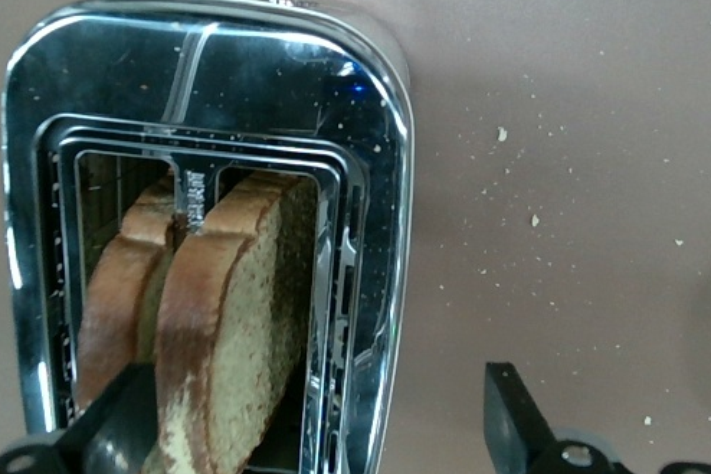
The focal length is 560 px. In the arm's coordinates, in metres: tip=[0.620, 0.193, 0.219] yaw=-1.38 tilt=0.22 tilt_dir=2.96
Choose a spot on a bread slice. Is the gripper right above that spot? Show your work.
Bread slice: pixel (232, 316)
Going straight down, the gripper lands at: (338, 298)
Offset right in the image ~ -0.032 m
Offset up in the image ~ 0.009 m (measured in the arm's xy plane; from this camera angle, the point appears below the landing spot)
Image right, in the arm's axes = (cos(yaw), sin(yaw)) = (cos(-1.38), sin(-1.38)) = (0.190, -0.982)
Image up, in the arm's axes = (-sin(yaw), cos(yaw)) = (0.982, 0.190)
Move = offset right * image right + offset up * image up = -0.032 * (0.190, -0.982) + 0.009 * (0.982, 0.190) = (0.003, 0.033) m
Goal = tip + move = (0.620, 0.193) + (0.003, 0.033) = (0.623, 0.226) m
Length of the move = sqrt(0.003**2 + 0.033**2) = 0.033 m
Lined up (within 0.02 m)? 0.033 >= 0.02, so no
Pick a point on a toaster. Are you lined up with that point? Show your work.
Toaster: pixel (133, 88)
Going straight down, the gripper lands at: (338, 298)
Offset right in the image ~ -0.067 m
Offset up in the image ~ 0.078 m
Image right, in the arm's axes = (cos(yaw), sin(yaw)) = (cos(-1.38), sin(-1.38)) = (0.190, -0.982)
Image up, in the arm's axes = (-sin(yaw), cos(yaw)) = (0.982, 0.190)
Move = offset right * image right + offset up * image up = -0.067 * (0.190, -0.982) + 0.078 * (0.982, 0.190) = (0.064, 0.081) m
Goal = tip + move = (0.620, 0.193) + (0.064, 0.081) = (0.684, 0.274) m
Length of the move = sqrt(0.064**2 + 0.081**2) = 0.103 m
Lined up (within 0.02 m)? 0.103 >= 0.02, so no
